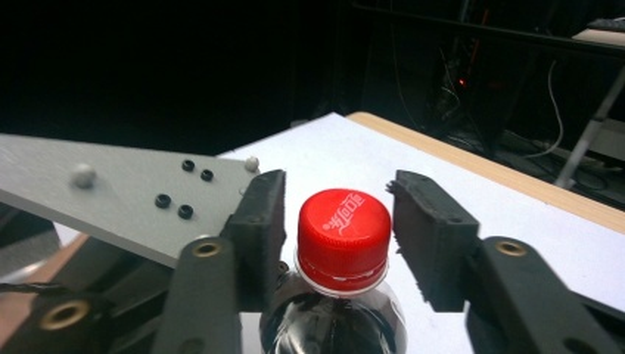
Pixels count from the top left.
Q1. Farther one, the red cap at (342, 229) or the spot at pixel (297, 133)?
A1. The spot at pixel (297, 133) sits farther back.

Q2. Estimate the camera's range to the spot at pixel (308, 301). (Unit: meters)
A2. Roughly 0.090 m.

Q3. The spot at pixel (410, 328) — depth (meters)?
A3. Maybe 0.281 m.

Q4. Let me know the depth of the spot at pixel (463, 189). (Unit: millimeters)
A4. About 457 mm from the camera.

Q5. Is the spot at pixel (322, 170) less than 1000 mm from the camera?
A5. yes

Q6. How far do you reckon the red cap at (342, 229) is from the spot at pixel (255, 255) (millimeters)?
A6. 33 mm or so.

